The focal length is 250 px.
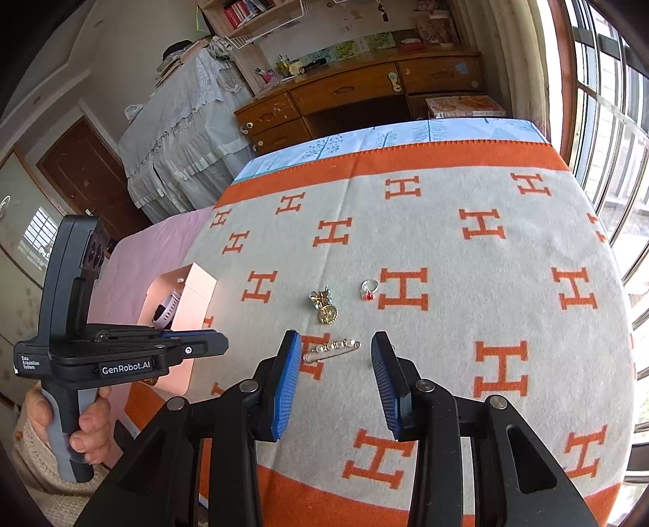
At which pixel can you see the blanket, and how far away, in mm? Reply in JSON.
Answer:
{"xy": [467, 316], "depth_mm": 185}

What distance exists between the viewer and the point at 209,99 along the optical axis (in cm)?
97.8

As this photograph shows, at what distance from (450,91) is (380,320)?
1.012 m

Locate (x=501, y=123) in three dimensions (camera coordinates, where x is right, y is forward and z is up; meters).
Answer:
(0.303, 0.311, 0.283)

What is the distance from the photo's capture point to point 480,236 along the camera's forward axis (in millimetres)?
218

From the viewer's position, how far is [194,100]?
0.976m

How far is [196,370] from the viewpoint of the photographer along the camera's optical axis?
0.860 feet

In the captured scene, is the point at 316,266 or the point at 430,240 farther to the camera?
the point at 316,266

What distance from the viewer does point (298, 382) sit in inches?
8.27

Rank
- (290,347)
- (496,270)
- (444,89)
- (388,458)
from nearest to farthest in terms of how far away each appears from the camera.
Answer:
(290,347), (388,458), (496,270), (444,89)

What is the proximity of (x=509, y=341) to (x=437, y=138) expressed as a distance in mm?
338

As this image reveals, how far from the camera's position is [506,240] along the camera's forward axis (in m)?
0.204

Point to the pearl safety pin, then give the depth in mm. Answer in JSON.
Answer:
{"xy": [332, 349], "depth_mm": 216}

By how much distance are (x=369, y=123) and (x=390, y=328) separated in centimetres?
111.7

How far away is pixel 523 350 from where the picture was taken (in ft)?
0.489

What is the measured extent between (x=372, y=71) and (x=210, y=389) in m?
1.112

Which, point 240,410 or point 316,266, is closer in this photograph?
point 240,410

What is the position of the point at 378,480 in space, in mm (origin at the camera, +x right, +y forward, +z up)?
(32, 139, -153)

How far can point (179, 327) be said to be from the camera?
0.864ft
